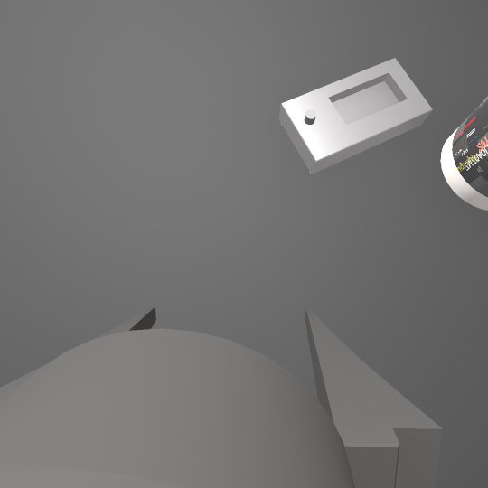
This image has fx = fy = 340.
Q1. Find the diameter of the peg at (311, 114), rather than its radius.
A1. 7 millimetres

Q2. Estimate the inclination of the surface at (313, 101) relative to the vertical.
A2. 90 degrees

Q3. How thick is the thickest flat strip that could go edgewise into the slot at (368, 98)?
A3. 25 millimetres

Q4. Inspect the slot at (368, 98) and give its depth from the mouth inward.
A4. 8 millimetres

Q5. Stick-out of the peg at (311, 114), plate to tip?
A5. 6 millimetres

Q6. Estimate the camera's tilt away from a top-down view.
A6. 16 degrees

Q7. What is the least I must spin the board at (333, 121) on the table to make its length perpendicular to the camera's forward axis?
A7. 26 degrees

